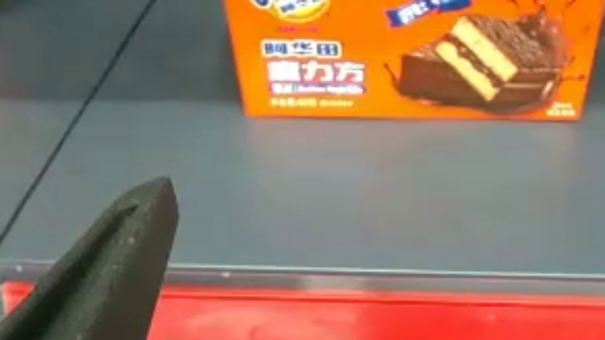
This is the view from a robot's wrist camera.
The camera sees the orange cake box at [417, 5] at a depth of 33.5 centimetres.
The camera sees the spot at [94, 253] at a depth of 10.3 centimetres.
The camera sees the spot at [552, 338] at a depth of 27.0 centimetres.
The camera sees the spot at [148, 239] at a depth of 11.1 centimetres.
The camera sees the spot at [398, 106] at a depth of 36.7 centimetres.
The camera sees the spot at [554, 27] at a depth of 33.7 centimetres.
